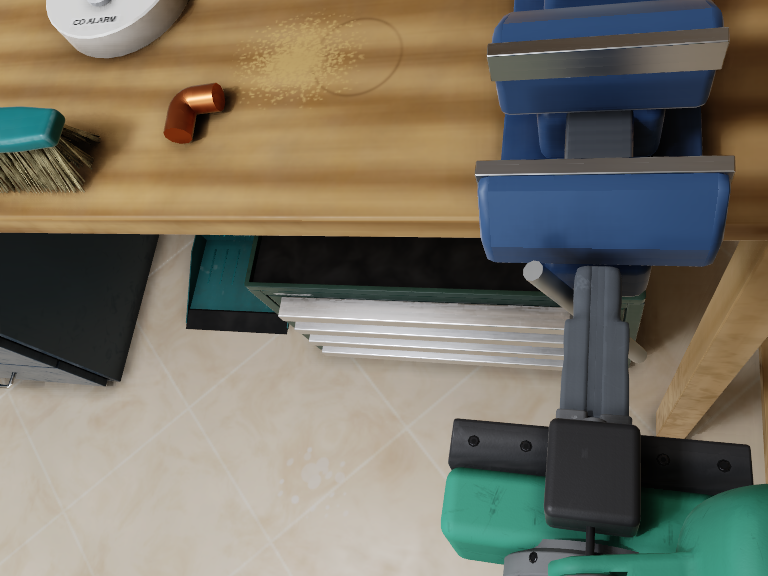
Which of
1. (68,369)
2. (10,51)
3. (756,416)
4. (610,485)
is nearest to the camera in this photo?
(610,485)

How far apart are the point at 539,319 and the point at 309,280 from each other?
35.6 cm

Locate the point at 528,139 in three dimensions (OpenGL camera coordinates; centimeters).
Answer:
(9.3, 9.6, -44.8)

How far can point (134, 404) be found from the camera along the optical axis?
149.1cm

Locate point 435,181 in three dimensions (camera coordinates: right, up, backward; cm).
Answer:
(3.5, 7.3, -47.7)

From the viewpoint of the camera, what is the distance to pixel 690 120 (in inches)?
16.68

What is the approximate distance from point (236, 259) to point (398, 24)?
1082mm

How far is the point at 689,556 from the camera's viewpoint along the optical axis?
17.7cm

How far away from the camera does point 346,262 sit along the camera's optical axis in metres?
1.08

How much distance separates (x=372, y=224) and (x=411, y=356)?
78.8 cm

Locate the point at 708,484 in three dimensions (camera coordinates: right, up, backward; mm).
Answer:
(117, -71, -251)

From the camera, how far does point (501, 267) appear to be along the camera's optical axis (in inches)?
39.83

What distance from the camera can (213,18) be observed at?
0.59 meters

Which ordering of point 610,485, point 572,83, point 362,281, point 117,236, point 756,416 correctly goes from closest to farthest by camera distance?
point 610,485, point 572,83, point 362,281, point 756,416, point 117,236

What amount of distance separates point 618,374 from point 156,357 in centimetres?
136.8

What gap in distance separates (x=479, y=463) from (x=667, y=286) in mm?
1129

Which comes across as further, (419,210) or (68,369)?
(68,369)

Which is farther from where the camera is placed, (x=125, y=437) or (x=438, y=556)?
(x=125, y=437)

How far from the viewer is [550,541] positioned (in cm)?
25.2

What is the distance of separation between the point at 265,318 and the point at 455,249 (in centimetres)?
57.9

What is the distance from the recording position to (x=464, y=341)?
1.11 meters

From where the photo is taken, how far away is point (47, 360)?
133.5cm

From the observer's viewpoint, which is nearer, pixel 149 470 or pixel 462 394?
pixel 462 394
